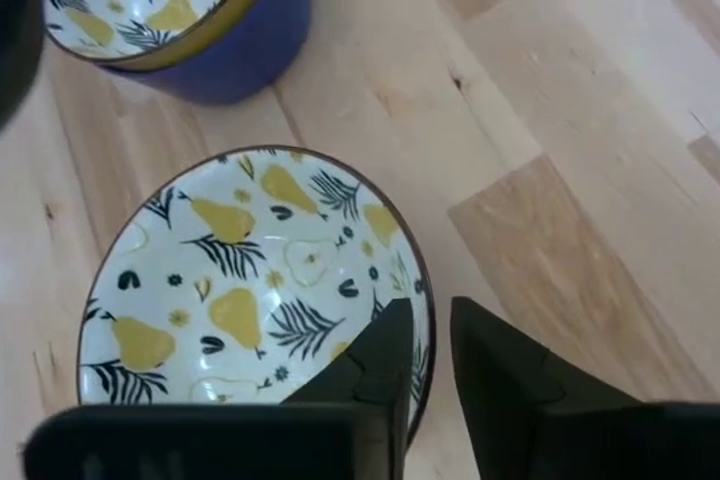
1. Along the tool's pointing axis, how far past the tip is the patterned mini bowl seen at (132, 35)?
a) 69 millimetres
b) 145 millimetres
b)
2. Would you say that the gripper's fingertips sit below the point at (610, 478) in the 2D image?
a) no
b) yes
a)
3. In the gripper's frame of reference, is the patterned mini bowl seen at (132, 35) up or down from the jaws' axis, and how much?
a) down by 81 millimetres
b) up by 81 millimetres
b)
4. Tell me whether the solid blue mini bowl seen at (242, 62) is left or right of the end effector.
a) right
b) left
b)
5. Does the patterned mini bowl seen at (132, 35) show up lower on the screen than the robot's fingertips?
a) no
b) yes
a)
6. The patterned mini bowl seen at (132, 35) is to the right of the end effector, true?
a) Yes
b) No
b)
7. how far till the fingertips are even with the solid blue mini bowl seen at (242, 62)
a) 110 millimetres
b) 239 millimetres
a)
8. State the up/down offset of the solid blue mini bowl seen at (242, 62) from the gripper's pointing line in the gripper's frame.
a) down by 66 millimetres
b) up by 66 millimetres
b)
